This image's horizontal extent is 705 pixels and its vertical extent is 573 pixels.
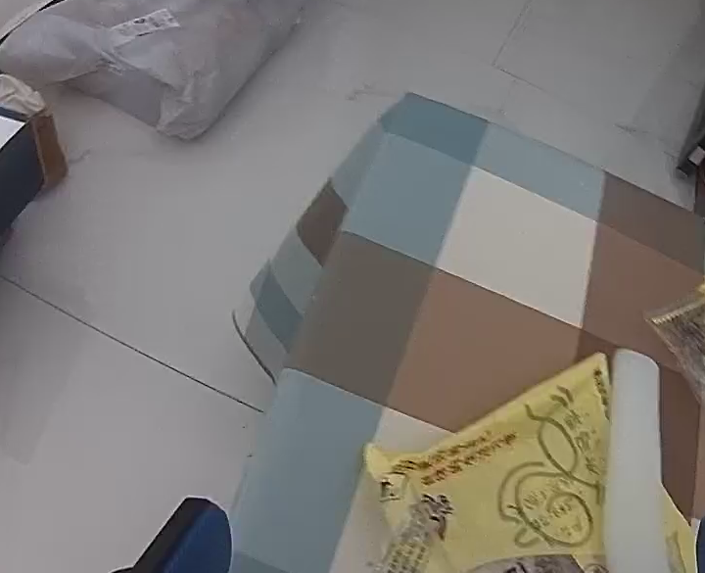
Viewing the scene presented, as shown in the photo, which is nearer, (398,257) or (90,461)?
(398,257)

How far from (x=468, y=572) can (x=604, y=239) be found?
0.540 ft

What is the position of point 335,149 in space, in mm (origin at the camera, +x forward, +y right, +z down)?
(868, -29, -199)

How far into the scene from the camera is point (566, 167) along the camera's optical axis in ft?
0.922

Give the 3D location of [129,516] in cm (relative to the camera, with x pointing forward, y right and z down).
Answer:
(55.8, -23.6, 22.5)

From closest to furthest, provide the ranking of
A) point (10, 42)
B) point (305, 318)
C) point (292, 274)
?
point (305, 318), point (292, 274), point (10, 42)

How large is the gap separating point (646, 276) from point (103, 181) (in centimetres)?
71.5

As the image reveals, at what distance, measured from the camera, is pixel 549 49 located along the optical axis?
3.776 ft

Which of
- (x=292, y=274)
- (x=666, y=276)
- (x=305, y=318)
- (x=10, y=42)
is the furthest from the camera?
(x=10, y=42)

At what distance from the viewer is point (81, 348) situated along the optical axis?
642 millimetres

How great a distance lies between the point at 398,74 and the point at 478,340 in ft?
2.834

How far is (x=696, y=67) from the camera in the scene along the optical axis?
1.284 metres

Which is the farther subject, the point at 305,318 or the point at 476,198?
the point at 476,198

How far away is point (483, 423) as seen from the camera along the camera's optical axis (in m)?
0.189

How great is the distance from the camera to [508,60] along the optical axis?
108.8cm

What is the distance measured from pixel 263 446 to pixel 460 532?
2.65 inches

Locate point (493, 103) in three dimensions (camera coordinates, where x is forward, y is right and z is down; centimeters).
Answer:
(99.8, 23.4, -32.2)

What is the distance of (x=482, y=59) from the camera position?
1074 mm

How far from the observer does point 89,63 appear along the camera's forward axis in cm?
74.6

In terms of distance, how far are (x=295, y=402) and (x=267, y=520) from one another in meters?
0.040

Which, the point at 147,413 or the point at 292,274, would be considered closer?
the point at 292,274

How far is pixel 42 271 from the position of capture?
2.244ft

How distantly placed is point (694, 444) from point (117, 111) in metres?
0.863
